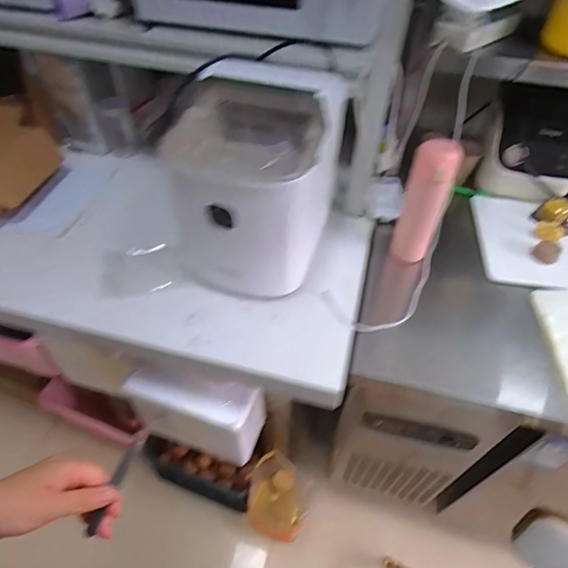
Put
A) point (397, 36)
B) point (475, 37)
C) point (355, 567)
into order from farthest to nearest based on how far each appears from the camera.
point (355, 567), point (475, 37), point (397, 36)

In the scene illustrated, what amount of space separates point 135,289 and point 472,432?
632 millimetres

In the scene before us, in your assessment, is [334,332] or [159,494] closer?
[334,332]

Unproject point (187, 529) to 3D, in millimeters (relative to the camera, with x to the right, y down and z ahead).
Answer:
(-268, 682, 1118)

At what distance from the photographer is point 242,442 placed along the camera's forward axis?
2.733 feet

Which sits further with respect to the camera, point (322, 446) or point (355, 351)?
point (322, 446)

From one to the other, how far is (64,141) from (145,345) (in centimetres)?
70.3

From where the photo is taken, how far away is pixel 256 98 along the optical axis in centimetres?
64.0

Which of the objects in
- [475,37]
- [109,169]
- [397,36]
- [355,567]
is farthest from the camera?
[355,567]

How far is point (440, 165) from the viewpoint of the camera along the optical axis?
0.63m

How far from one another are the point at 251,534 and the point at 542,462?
0.82 metres

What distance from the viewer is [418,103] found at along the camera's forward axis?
77.8 cm

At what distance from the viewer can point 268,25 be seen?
724 mm

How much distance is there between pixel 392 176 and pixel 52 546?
125.8cm

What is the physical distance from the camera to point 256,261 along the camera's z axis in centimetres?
62.4

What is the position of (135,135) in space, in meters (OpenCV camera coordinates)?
(-0.383, -0.385, 1.039)

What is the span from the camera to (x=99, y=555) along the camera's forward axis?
1.05 metres

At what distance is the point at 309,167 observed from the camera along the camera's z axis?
0.54m

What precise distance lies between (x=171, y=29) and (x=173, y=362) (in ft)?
2.01

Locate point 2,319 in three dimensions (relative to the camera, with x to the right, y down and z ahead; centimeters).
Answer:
(-50.8, 6.3, 72.7)

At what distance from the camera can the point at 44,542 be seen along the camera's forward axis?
103.9 centimetres

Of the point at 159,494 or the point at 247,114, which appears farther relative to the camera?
the point at 159,494

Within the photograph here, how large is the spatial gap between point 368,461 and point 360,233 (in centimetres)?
50.2
